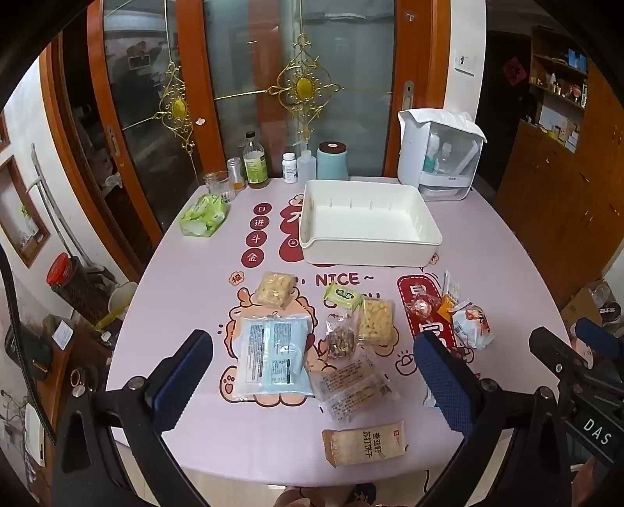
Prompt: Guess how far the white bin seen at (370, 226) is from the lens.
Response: 25.1 inches.

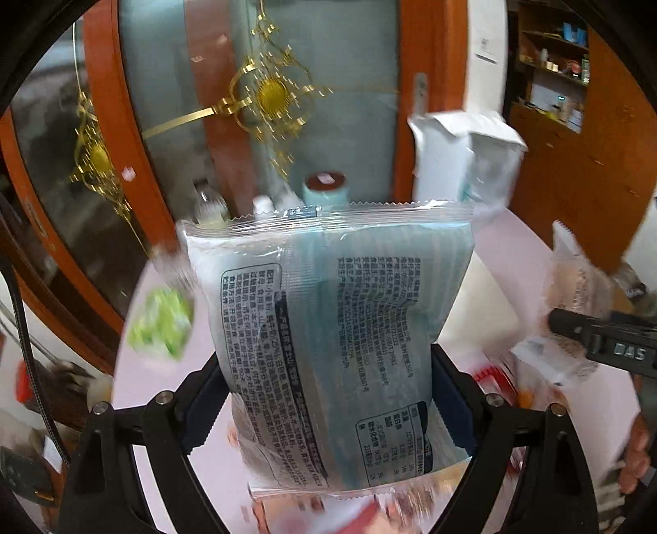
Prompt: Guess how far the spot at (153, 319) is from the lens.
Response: 15.4 inches.

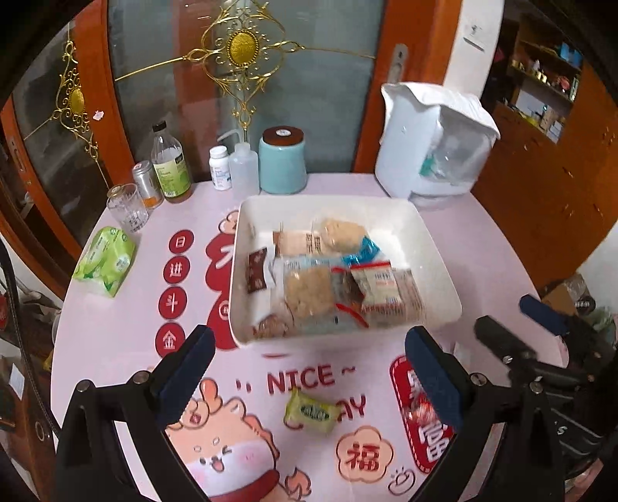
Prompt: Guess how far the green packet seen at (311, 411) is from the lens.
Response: 10.4 inches.

